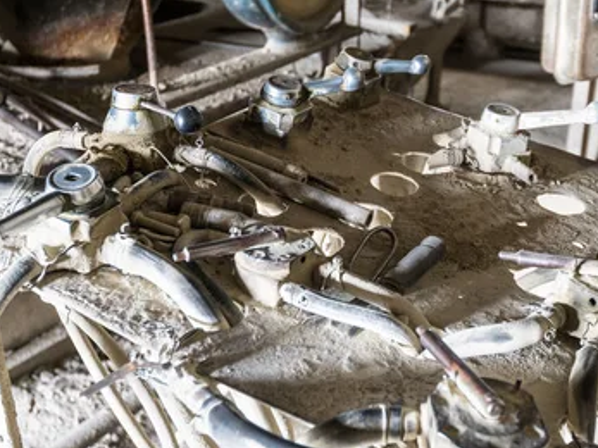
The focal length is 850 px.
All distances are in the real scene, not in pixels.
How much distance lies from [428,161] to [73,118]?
1.24 metres

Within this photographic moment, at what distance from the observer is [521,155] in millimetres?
1171

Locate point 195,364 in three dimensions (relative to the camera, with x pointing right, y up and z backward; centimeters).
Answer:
(-9, -13, -78)

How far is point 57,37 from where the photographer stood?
2.53 metres

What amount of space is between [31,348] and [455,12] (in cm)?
217

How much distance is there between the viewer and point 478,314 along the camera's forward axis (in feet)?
2.93

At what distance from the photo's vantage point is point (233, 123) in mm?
1258

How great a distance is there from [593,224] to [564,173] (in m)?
0.16

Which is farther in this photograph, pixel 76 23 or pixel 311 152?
pixel 76 23

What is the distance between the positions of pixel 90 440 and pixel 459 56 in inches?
135

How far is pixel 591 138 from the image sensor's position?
3.12m

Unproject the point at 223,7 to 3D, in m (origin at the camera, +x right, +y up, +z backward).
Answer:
(-0.30, 0.87, -3.43)

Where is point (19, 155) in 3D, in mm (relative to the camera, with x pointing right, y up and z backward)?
(-624, 154, -1954)

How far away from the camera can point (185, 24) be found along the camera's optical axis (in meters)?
3.13

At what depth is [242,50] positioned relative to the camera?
111 inches

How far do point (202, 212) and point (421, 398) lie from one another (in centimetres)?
33

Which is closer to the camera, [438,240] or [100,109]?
[438,240]

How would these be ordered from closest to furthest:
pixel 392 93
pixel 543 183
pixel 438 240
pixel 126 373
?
pixel 126 373
pixel 438 240
pixel 543 183
pixel 392 93

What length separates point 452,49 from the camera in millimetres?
4833

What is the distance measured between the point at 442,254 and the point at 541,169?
32 cm

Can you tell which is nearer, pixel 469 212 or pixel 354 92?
pixel 469 212

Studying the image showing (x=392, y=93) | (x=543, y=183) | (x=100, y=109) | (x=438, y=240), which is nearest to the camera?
(x=438, y=240)

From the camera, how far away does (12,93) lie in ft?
7.16
